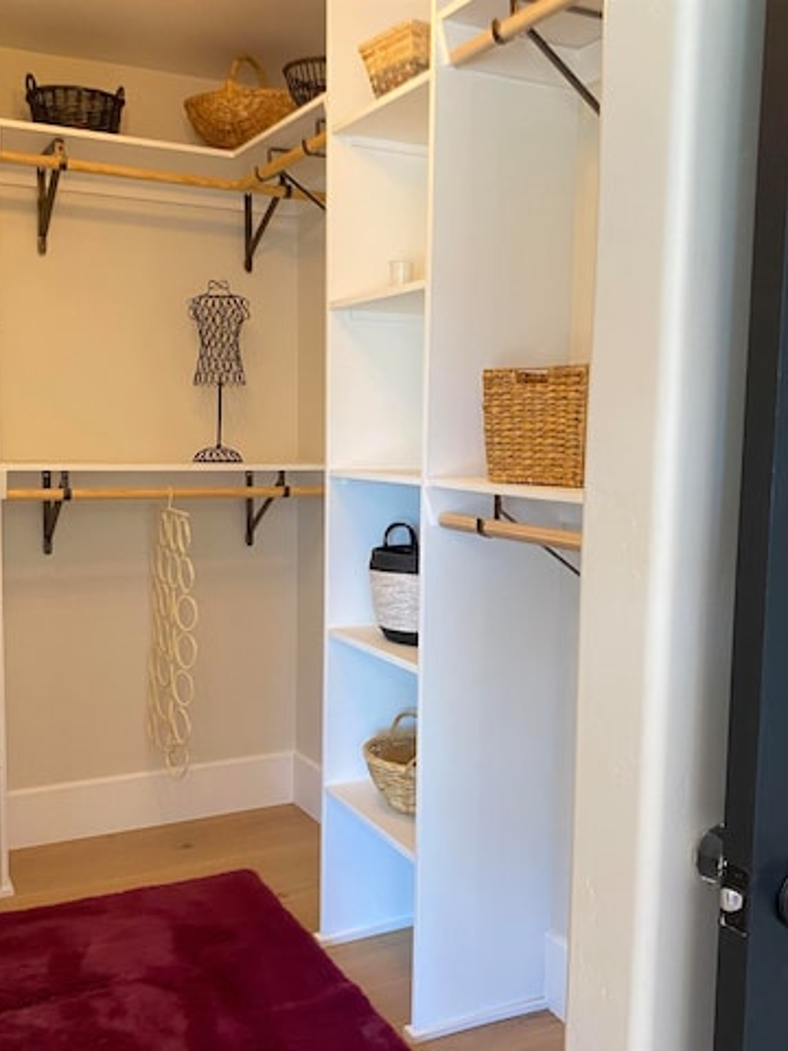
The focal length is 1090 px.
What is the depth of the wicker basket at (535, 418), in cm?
200.6
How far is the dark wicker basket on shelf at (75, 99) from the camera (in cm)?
303.5
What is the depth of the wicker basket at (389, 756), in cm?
253.5
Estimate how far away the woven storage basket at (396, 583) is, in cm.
249.4
